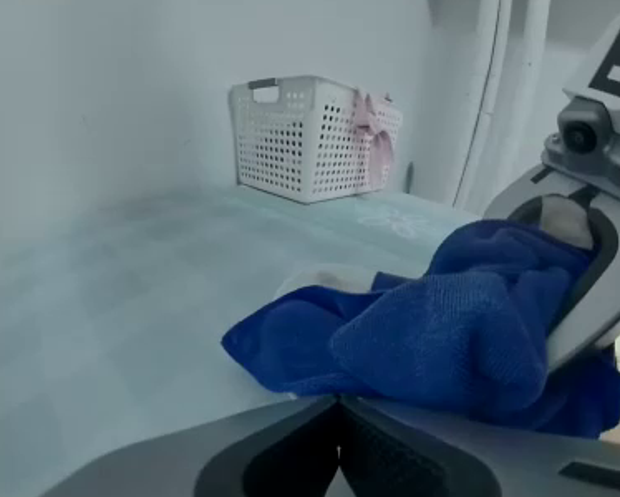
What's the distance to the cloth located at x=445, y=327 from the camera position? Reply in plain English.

Around 2.7 inches.

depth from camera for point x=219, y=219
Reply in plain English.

It's 14.8 inches away.

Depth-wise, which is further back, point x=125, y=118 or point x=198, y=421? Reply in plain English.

Point x=125, y=118 is the farther one.

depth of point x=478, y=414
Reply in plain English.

The camera is 2.4 inches from point x=478, y=414.

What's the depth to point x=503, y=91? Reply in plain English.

Looks like 29.5 inches.

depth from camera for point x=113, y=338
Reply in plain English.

Maybe 6.2 inches.

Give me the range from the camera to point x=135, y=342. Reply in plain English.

6.2 inches or so.

